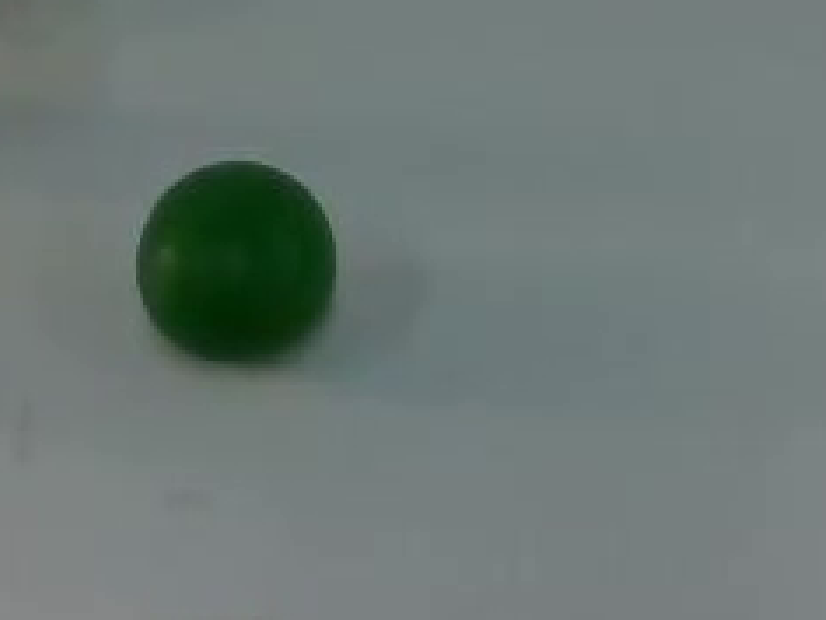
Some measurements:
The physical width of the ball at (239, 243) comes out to 0.04 meters.
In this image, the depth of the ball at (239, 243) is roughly 0.46 meters.
